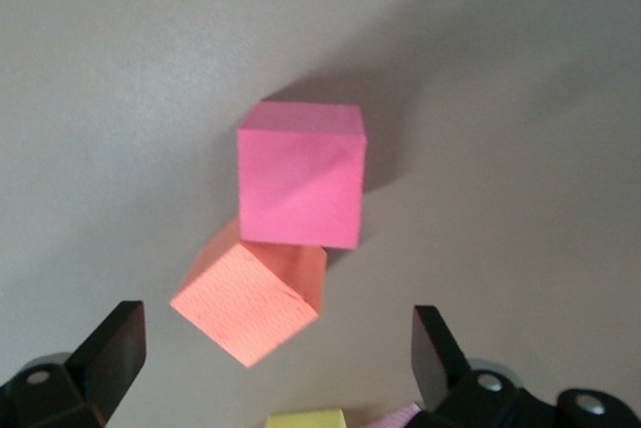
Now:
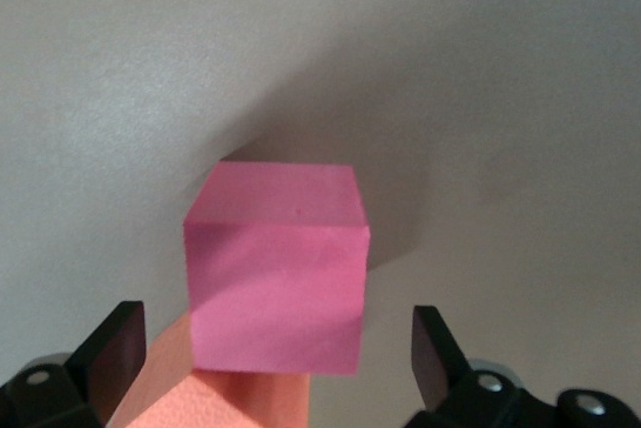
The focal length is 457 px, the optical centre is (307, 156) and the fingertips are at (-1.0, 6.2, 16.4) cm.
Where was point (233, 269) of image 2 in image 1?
[271, 165]
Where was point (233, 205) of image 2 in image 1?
[271, 123]
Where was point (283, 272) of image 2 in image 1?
[305, 168]
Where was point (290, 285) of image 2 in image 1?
[310, 177]
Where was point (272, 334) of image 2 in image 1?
[296, 214]
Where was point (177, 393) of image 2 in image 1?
[229, 257]
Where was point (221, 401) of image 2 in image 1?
[259, 264]
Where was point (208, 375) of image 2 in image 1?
[250, 245]
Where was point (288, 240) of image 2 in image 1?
[309, 144]
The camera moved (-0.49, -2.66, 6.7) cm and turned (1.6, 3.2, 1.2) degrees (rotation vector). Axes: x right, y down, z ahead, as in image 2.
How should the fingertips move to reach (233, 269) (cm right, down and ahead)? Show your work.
Same point in image 1: (271, 165)
Lens distortion: small
With the camera's turn undone = (271, 165) rotated by (-1.6, -3.2, -1.2) degrees = (245, 179)
Shift in y = 179 - 269 = -90 px
Pixels from centre = 179 - 156 = 23 px
Depth = (focal length × move down - pixels from centre × move ahead) / shift = (457 × (-2.66) - 23 × 6.7) / (-90) = (-1215.62 - 154.1) / (-90) = -1369.72 / (-90) = 15.2 cm
Right of the camera = (x - centre x) × depth / focal length = (233 - 307) × 15.2 / 457 = -2.5 cm
Down from the camera = (y - centre y) × depth / focal length = (269 - 156) × 15.2 / 457 = 3.8 cm
From the fingertips = (right, down, depth) - fingertips = (-2.5, 3.8, 15.2) - (-1.0, 6.2, 16.4) = (-1.5, -2.4, -1.2) cm
Is that point where the fingertips would close? no
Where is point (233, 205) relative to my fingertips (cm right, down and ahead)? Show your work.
Same point in image 1: (271, 123)
Lens distortion: small
With the camera's turn undone = (271, 123) rotated by (-1.6, -3.2, -1.2) degrees = (245, 137)
Shift in y = 137 - 205 = -68 px
Pixels from centre = 137 - 156 = -19 px
Depth = (focal length × move down - pixels from centre × move ahead) / shift = (457 × (-2.66) - (-19) × 6.7) / (-68) = (-1215.62 - (-127.3)) / (-68) = -1088.32 / (-68) = 16.0 cm
Right of the camera = (x - centre x) × depth / focal length = (233 - 307) × 16.0 / 457 = -2.6 cm
Down from the camera = (y - centre y) × depth / focal length = (205 - 156) × 16.0 / 457 = 1.7 cm
From the fingertips = (right, down, depth) - fingertips = (-2.6, 1.7, 16.0) - (-1.0, 6.2, 16.4) = (-1.6, -4.5, -0.4) cm
Is that point where the fingertips would close? no
